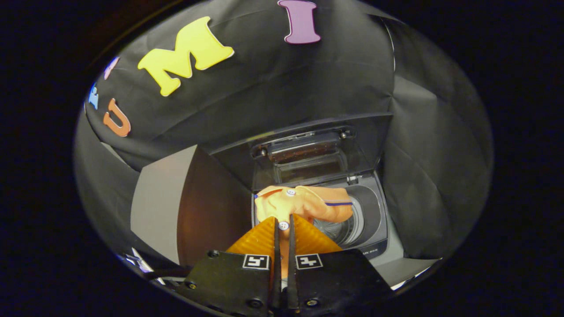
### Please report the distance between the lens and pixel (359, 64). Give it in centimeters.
36.5 centimeters

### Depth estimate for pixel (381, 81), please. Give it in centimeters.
39.1 centimeters

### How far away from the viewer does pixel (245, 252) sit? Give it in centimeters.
7.1 centimeters

